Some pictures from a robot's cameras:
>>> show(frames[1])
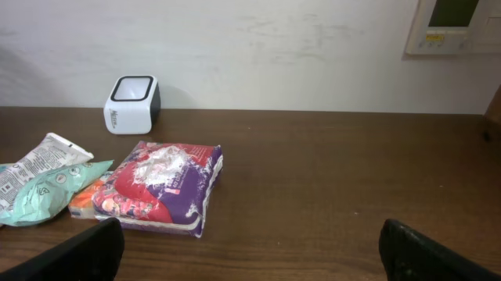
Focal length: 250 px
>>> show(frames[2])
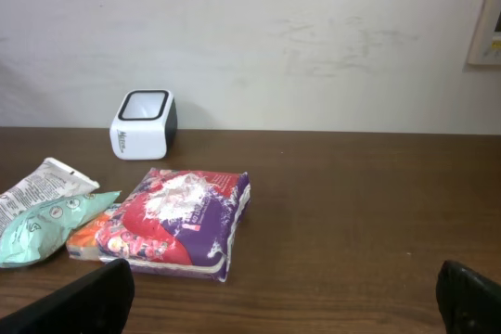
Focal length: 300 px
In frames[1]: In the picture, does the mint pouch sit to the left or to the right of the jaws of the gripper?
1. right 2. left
2. left
